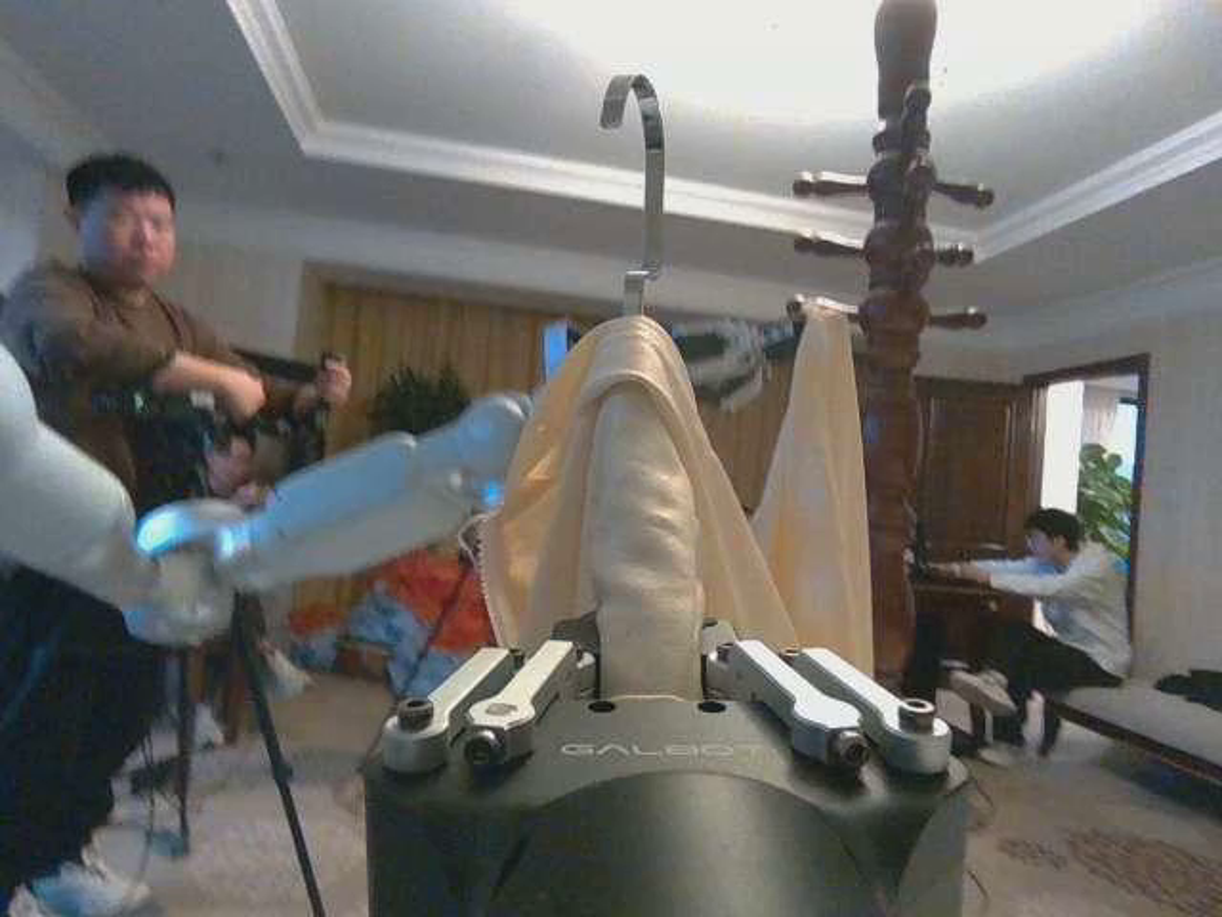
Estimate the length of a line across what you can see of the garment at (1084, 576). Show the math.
Real size ≈ 41.3 cm
Opposite edges: (1049, 621), (1104, 551)
Apparent size = √((1104 − 1049)² + (621 − 551)²) = 89 px
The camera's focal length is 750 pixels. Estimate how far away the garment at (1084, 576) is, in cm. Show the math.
Distance from the camera = focal length × real size ÷ apparent size = 750 × 41.3 ÷ 89 = 348.0 cm
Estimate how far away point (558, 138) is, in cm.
327.9
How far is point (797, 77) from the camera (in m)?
2.663
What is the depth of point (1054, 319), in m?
4.798
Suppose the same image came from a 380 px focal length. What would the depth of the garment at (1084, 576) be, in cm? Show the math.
Distance from the camera = focal length × real size ÷ apparent size = 380 × 41.3 ÷ 89 = 176.3 cm
